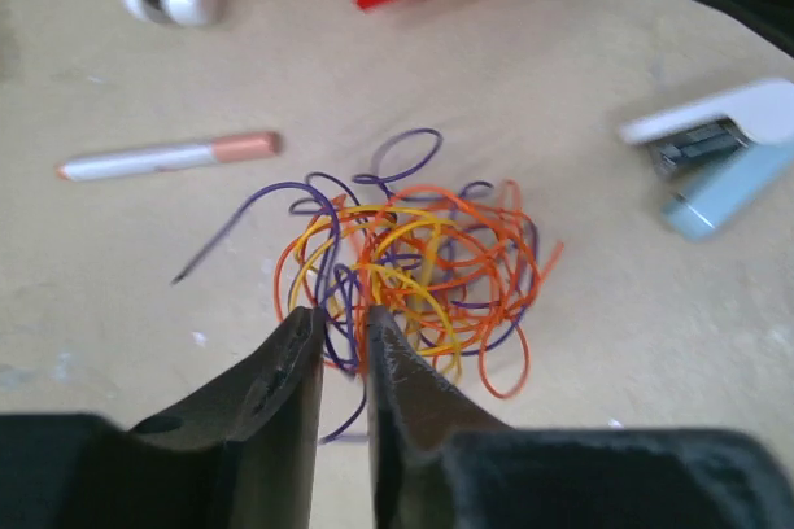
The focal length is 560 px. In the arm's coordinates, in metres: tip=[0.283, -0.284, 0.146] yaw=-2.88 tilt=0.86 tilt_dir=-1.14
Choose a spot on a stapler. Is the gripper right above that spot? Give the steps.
Stapler: pixel (723, 160)
Spot straight below the gripper: (397, 283)
Gap right in the image: about 0.136 m
Gap up in the image: about 0.054 m
Image right, in the arm's axes = (cos(yaw), sin(yaw)) = (cos(-2.88), sin(-2.88)) = (-0.966, -0.259)
Image up, in the arm's axes = (-sin(yaw), cos(yaw)) = (0.259, -0.966)
Move = gap right * image right + gap up * image up = 0.136 * (-0.966, -0.259) + 0.054 * (0.259, -0.966) = (-0.117, -0.087) m
Target = tip + move = (0.283, -0.284) + (-0.117, -0.087) = (0.166, -0.371) m
Distance to move = sqrt((-0.117)^2 + (-0.087)^2) = 0.146 m
Lined up (within 0.02 m)? 0.146 >= 0.02, so no
